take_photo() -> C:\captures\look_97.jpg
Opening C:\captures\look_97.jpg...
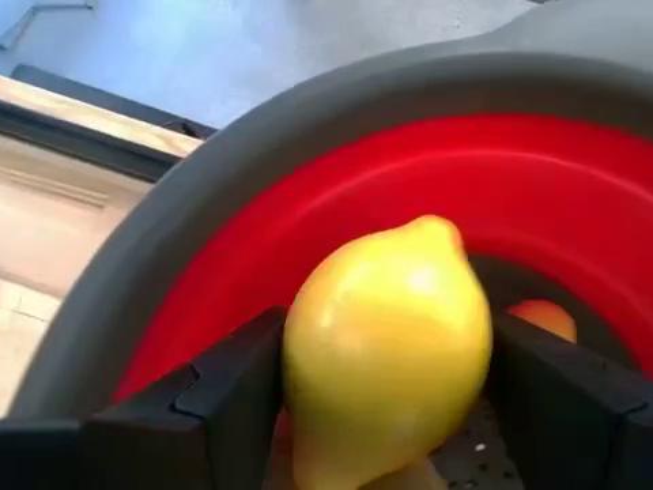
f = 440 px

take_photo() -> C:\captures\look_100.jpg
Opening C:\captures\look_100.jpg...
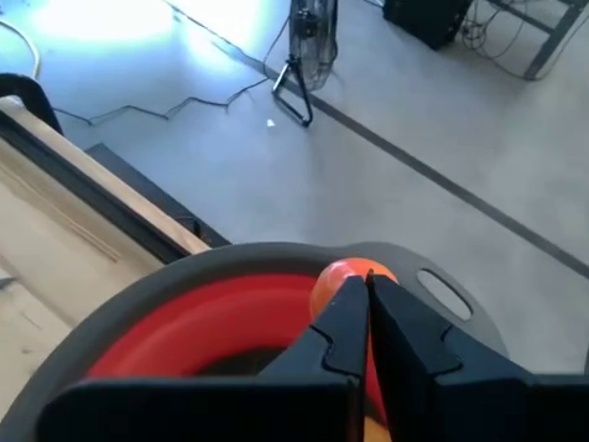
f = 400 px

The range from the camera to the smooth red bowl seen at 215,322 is 209 mm.
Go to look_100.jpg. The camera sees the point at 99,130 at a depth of 1669 mm.
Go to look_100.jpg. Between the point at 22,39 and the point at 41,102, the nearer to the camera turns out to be the point at 41,102.
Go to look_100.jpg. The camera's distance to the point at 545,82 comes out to 2498 mm.
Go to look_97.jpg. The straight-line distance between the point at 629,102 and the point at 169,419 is 114 mm.
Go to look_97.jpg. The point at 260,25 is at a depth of 1405 mm.
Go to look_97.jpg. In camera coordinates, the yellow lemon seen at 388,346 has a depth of 83 mm.
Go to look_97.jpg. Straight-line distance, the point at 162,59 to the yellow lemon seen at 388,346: 1492 mm.
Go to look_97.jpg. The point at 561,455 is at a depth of 69 mm.
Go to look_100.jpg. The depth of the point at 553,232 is 1708 mm.
